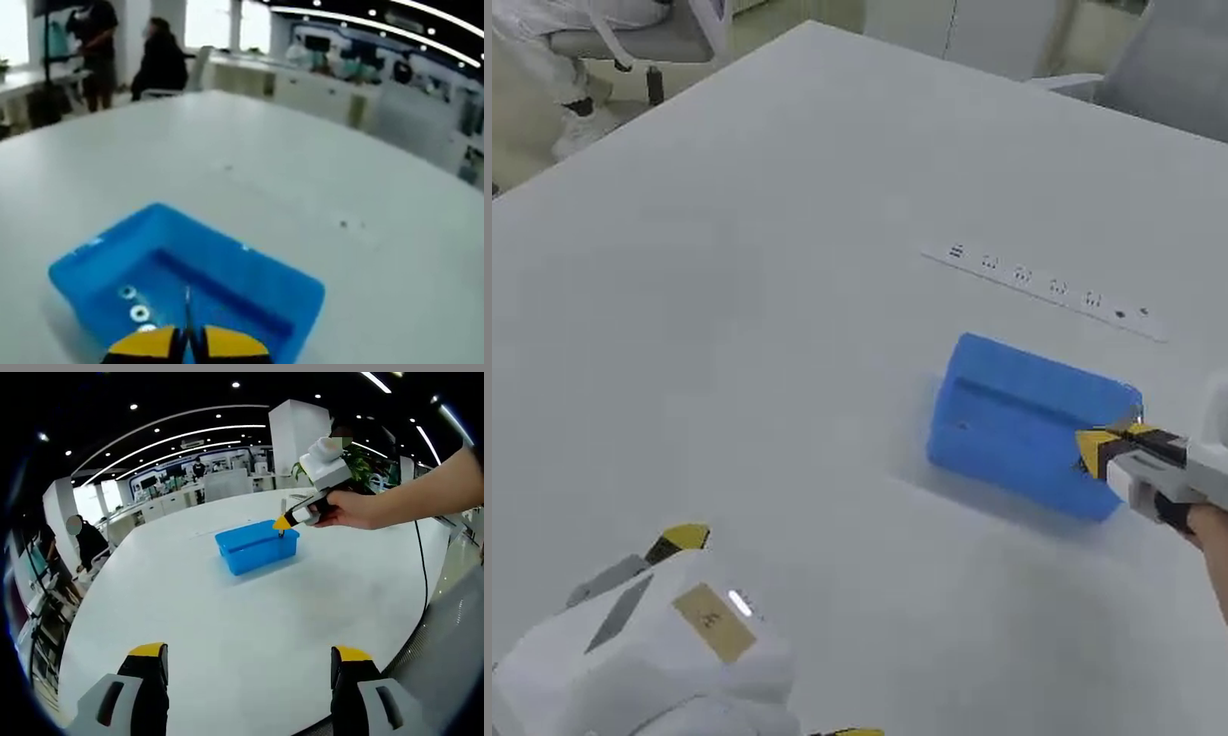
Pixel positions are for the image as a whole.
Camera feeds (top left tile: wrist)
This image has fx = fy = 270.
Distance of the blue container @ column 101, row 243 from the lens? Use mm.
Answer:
The camera is 191 millimetres from the blue container @ column 101, row 243.
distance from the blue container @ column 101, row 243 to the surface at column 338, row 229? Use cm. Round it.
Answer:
About 29 centimetres apart.
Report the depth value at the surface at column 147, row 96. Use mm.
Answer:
Around 1630 millimetres.
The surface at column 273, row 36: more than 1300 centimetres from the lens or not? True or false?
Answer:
False
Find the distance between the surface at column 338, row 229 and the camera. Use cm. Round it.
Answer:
Depth: 34 centimetres.
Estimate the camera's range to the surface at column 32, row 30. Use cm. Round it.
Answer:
257 centimetres from the camera.
